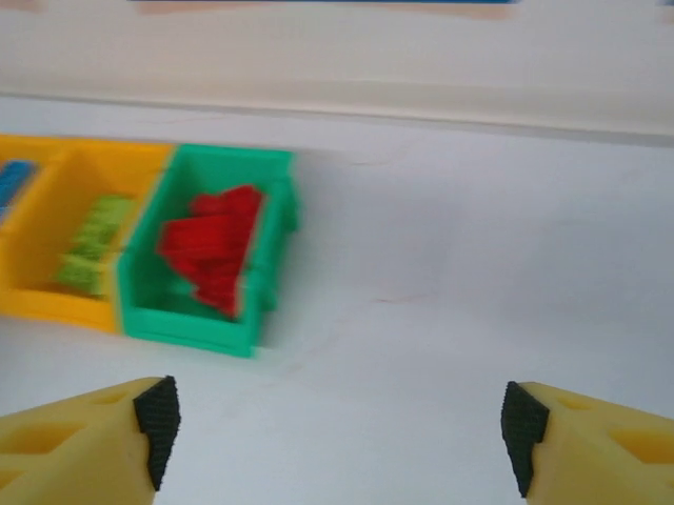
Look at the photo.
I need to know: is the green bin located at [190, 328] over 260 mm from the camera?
Yes

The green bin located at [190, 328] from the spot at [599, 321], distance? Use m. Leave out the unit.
0.341

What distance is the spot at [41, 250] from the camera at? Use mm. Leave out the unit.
392

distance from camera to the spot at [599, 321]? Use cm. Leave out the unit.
34.5

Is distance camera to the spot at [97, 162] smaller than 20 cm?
No

